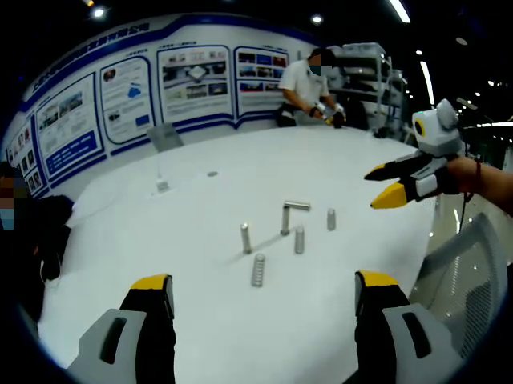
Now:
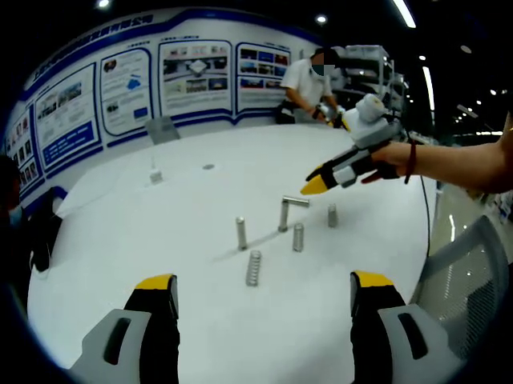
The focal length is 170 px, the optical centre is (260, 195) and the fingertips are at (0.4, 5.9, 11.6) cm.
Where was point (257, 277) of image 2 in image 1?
[261, 278]
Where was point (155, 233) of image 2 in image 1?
[163, 240]
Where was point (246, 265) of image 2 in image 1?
[251, 267]
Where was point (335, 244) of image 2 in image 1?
[335, 245]
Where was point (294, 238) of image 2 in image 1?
[296, 241]
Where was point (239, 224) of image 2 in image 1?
[243, 230]
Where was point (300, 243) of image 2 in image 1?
[301, 246]
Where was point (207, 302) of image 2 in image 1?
[214, 304]
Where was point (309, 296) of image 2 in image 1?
[312, 295]
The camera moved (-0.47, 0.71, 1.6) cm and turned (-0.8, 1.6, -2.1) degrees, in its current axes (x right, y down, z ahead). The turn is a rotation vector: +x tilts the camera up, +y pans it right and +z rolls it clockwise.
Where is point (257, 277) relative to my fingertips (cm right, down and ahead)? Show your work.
Match in image 1: (261, 278)
Lens distortion: small
Without the rotation = (261, 278) rotated by (0.8, -1.6, 2.1) degrees = (253, 275)
Disparity in x = 253 − 257 = -4 px, too small to triangulate
Estimated depth ≈ 21.1 cm
Right of the camera ≈ -0.5 cm
Down from the camera ≈ 11.0 cm
From the fingertips = (right, down, depth) − fingertips = (-0.5, 11.0, 21.1) − (0.4, 5.9, 11.6) = (-0.9, 5.1, 9.5) cm
Is that point where the fingertips would close? no
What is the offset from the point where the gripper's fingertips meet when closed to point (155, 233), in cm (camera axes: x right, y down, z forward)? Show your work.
Match in image 1: (163, 240)
Lens distortion: too large to triangulate
Estimated depth ≈ 27.4 cm
Right of the camera ≈ -19.9 cm
Down from the camera ≈ 7.1 cm
From the fingertips = (right, down, depth) − fingertips = (-19.9, 7.1, 27.4) − (0.4, 5.9, 11.6) = (-20.3, 1.2, 15.8) cm
Is that point where the fingertips would close? no
